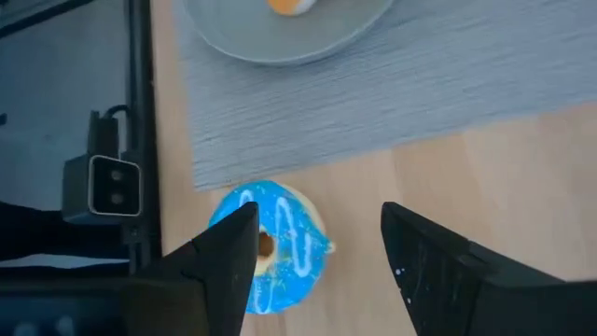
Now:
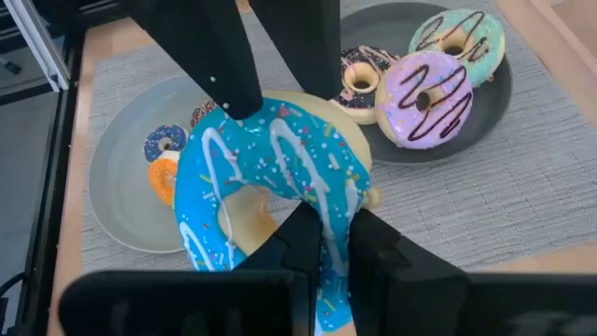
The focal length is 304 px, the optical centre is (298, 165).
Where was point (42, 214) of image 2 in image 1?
[131, 47]
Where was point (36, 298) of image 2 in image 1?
[142, 126]
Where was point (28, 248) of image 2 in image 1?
[124, 81]
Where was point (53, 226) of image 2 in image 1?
[145, 59]
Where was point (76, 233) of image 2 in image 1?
[171, 64]
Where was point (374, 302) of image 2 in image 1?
on the gripper
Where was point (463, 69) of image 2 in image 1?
out of view
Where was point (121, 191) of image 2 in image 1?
[216, 13]
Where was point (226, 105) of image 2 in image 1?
moved
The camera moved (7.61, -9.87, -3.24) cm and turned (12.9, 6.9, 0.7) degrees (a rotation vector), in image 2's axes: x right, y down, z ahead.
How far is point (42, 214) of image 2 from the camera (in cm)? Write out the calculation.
Same point in image 1: (131, 47)
Lens distortion: small
With the camera's turn undone = (131, 47) rotated by (-12.9, -6.9, -0.7) degrees = (91, 117)
Shift in y = 117 - 214 = -97 px
Pixels from centre = 117 - 165 = -48 px
Depth = (focal length · move down - pixels from centre · move ahead) / shift = (304 · (-9.87) - (-48) · (-3.24)) / (-97) = (-3000.48 - 155.52) / (-97) = -3156 / (-97) = 32.5 cm
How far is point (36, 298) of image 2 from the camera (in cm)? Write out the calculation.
Same point in image 1: (142, 126)
Lens distortion: small
With the camera's turn undone = (142, 126) rotated by (-12.9, -6.9, -0.7) degrees = (93, 197)
Shift in y = 197 - 298 = -101 px
Pixels from centre = 197 - 165 = 32 px
Depth = (focal length · move down - pixels from centre · move ahead) / shift = (304 · (-9.87) - 32 · (-3.24)) / (-101) = (-3000.48 - (-103.68)) / (-101) = -2896.8 / (-101) = 28.7 cm
